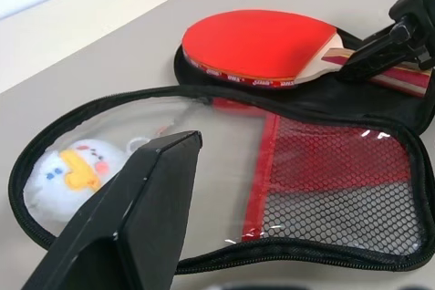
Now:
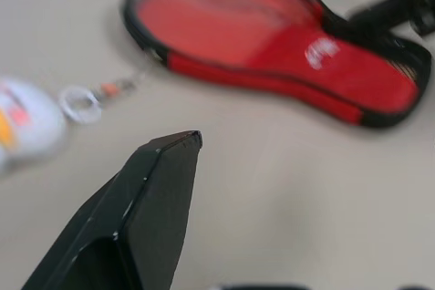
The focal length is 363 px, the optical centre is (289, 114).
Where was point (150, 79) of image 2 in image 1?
[196, 121]
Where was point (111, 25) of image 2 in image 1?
[162, 77]
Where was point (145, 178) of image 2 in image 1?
on the gripper
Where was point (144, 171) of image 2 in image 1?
on the gripper
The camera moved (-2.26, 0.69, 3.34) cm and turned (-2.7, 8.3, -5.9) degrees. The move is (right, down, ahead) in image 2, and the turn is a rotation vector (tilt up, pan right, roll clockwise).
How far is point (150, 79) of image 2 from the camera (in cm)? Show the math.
Same point in image 1: (196, 121)
Lens distortion: small
Corrected for the turn = (196, 121) rotated by (2.7, -8.3, 5.9) degrees = (138, 91)
Shift in x = 138 - 150 = -12 px
Pixels from centre = 138 - 289 = -151 px
Depth = (focal length * move right - pixels from centre * move ahead) / shift = (363 * (-2.26) - (-151) * 3.34) / (-12) = (-820.38 - (-504.34)) / (-12) = -316.04 / (-12) = 26.3 cm
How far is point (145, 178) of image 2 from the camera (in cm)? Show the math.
Same point in image 1: it moves with the camera, so can't triangulate
Depth: about 6.8 cm
